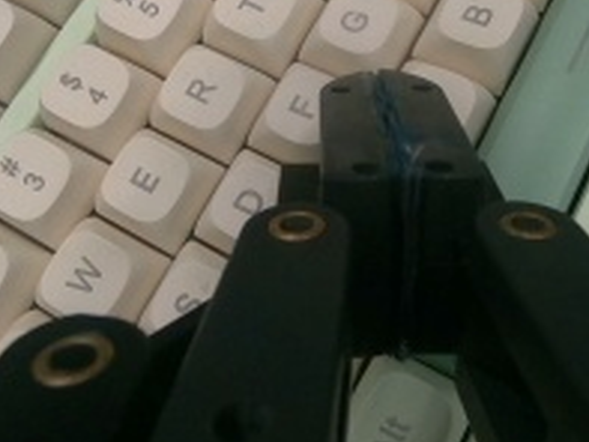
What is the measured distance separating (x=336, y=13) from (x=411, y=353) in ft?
0.200

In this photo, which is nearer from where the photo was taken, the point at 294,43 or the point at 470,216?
the point at 470,216

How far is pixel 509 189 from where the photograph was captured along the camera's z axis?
102 millimetres

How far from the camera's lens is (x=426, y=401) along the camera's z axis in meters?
0.096

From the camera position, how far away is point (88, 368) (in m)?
0.064

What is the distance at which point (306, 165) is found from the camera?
3.96 inches

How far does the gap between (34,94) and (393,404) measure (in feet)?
0.286

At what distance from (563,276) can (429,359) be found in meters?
0.032

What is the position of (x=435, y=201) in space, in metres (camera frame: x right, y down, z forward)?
(0.018, -0.002, 0.080)

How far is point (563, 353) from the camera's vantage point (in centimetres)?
5.8

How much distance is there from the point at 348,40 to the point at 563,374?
0.073 metres

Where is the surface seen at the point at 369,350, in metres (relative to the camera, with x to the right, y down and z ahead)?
(0.010, 0.017, 0.088)

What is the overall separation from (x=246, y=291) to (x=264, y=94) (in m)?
0.058

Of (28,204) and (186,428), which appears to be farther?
(28,204)

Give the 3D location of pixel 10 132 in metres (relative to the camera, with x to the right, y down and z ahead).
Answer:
(-0.053, -0.017, 0.125)

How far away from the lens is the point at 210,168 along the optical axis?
115mm

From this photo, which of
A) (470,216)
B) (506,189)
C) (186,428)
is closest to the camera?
(186,428)

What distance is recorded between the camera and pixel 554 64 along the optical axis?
0.343ft

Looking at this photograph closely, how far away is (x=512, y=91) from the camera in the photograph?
109mm

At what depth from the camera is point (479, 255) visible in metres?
0.075

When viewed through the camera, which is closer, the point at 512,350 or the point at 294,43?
the point at 512,350

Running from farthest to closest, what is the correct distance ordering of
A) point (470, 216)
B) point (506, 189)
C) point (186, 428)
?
point (506, 189)
point (470, 216)
point (186, 428)
